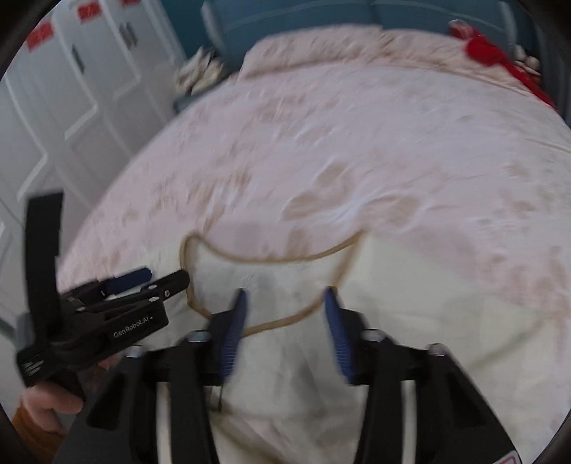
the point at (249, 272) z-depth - 7.4 in
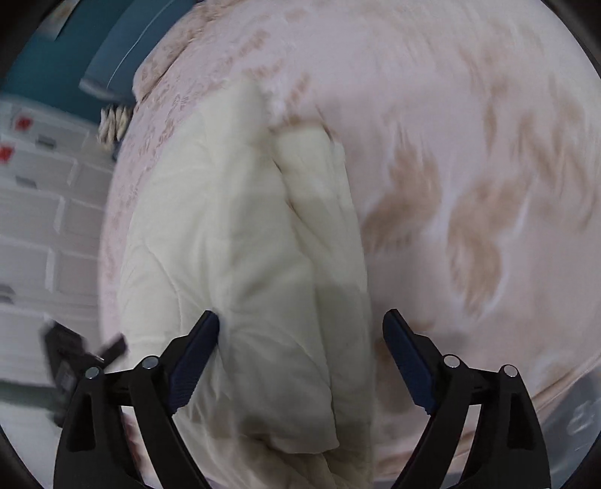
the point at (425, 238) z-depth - 5.0 in
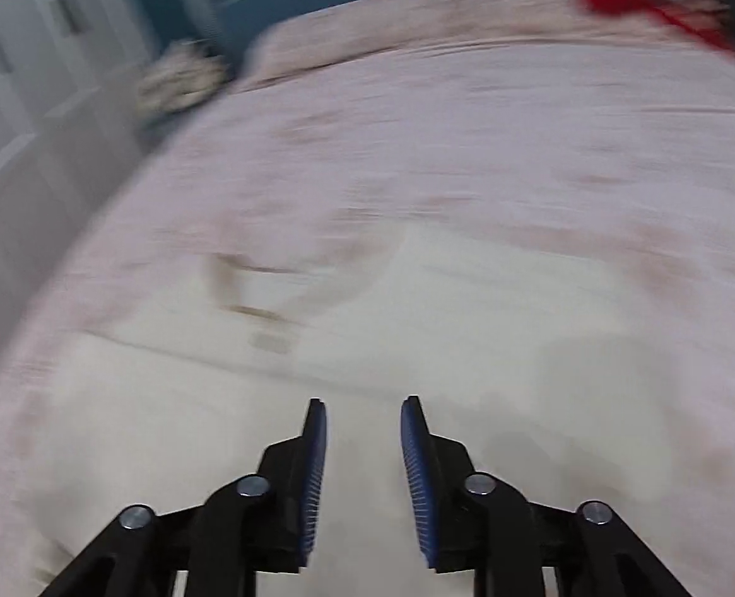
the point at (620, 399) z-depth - 7.7 in
